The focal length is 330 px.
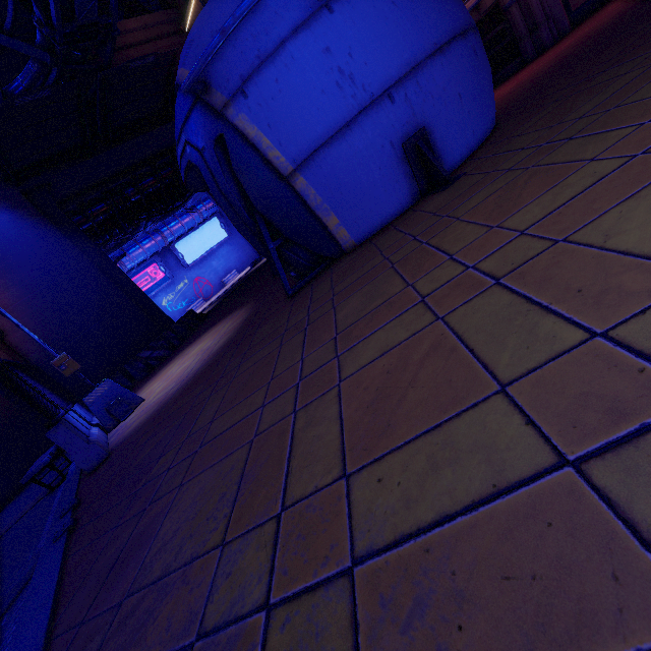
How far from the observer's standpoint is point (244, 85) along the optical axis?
5207 millimetres

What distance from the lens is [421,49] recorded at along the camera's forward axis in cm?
509

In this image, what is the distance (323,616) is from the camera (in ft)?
3.94

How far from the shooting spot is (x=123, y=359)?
15.9 metres

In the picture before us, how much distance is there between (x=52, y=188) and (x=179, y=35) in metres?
12.2

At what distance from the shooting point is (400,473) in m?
1.48

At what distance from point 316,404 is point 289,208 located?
4.38m

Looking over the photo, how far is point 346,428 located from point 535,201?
2.49 metres

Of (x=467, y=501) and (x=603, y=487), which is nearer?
(x=603, y=487)

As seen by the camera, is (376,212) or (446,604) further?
(376,212)

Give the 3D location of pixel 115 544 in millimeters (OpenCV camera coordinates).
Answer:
(-1825, 1905, 2828)

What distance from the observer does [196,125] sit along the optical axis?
602cm

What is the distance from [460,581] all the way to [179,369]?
8887 millimetres

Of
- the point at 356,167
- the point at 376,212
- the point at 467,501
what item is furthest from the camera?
the point at 376,212

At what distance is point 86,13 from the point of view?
11.4m

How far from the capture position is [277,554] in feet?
5.17

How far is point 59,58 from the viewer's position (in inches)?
476

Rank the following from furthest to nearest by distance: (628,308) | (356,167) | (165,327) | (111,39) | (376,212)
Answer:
(165,327) → (111,39) → (376,212) → (356,167) → (628,308)

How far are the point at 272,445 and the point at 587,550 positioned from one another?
1924mm

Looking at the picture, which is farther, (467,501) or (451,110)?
(451,110)

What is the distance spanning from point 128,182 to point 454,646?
82.5 feet

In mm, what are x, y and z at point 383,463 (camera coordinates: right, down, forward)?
(286, 674, 1593)

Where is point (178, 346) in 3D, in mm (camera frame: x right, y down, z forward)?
(-6773, 961, 15000)
